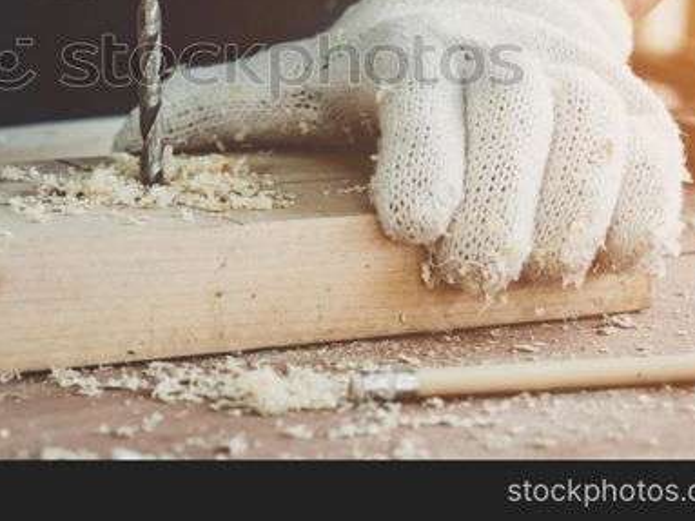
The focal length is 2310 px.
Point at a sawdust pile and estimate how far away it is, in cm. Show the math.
Location: (126, 186)
Edge pixels: (2, 178), (289, 196)
Apparent size = √((289 − 2)² + (196 − 178)²) = 288 px
Physical size ≈ 8.9 cm
Distance from the camera = focal length × physical size ÷ apparent size = 2310 × 8.9 ÷ 288 = 71.4 cm
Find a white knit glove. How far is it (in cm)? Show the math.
Location: (472, 115)
Edge pixels: (173, 77), (679, 164)
Apparent size = √((679 − 173)² + (164 − 77)²) = 513 px
Physical size ≈ 15.7 cm
Distance from the camera = focal length × physical size ÷ apparent size = 2310 × 15.7 ÷ 513 = 70.7 cm
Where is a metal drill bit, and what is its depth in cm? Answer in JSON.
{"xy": [149, 66], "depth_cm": 72.2}
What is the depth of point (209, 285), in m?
0.68
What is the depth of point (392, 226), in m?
0.69
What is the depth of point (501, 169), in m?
0.68
